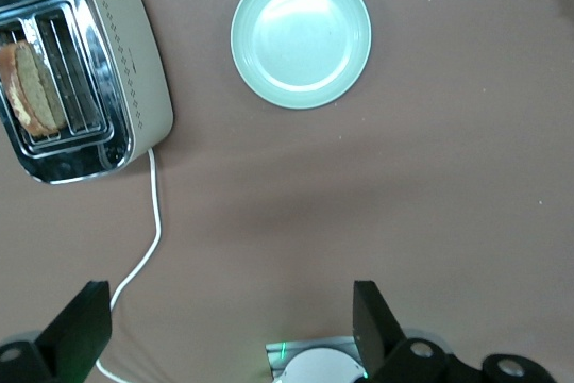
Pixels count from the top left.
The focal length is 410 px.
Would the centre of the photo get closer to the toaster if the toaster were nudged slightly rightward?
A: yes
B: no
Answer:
A
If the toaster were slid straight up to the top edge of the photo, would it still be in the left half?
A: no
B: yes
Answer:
B
